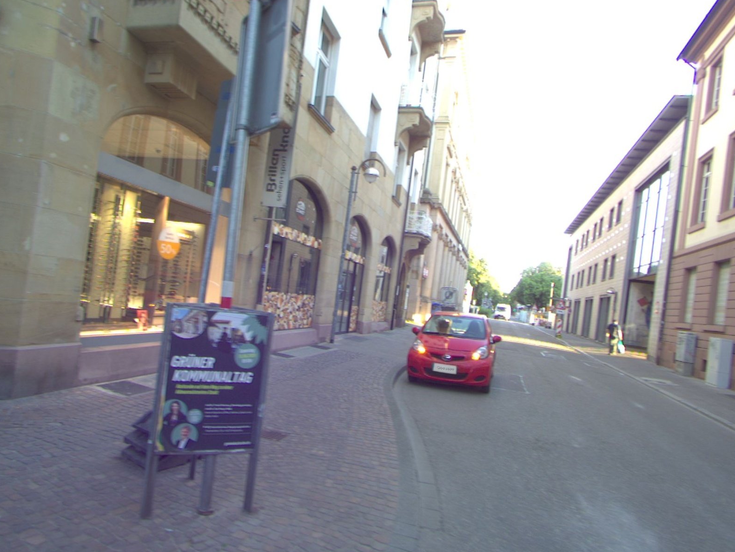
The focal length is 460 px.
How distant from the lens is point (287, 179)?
810 cm

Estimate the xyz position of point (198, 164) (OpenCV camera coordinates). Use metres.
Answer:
(-3.18, -2.02, 8.52)

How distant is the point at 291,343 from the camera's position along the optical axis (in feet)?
33.7

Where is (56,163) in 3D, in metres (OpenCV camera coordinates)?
(-3.10, -1.08, 4.44)

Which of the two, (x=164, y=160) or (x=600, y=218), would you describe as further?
(x=600, y=218)

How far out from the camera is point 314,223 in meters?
12.1

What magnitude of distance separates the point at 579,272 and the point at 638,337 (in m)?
18.7

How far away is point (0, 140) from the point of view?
411cm

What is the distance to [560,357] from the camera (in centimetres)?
1993

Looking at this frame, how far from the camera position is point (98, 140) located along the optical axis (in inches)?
192

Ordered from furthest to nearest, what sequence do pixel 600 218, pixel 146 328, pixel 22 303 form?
pixel 600 218 > pixel 146 328 > pixel 22 303

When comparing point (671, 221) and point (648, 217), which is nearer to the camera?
point (671, 221)

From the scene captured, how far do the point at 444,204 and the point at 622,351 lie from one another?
45.9 feet

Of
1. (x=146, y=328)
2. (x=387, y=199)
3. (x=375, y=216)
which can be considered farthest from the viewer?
(x=387, y=199)

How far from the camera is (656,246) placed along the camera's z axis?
80.7 ft

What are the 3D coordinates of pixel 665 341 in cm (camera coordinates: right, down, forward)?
(1290, 275, 2066)

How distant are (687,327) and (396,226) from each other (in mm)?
11839

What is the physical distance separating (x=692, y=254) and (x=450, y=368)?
51.3 feet

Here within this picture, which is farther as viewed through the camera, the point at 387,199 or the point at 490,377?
the point at 387,199

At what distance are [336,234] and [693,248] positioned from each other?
15109 millimetres

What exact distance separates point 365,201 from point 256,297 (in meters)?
6.82

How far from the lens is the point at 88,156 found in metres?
4.79

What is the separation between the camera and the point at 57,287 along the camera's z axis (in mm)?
4557
